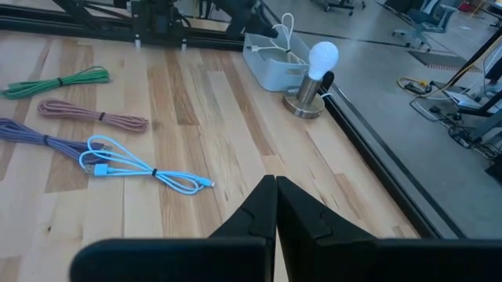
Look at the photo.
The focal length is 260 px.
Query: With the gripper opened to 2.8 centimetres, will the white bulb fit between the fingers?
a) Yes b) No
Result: b) No
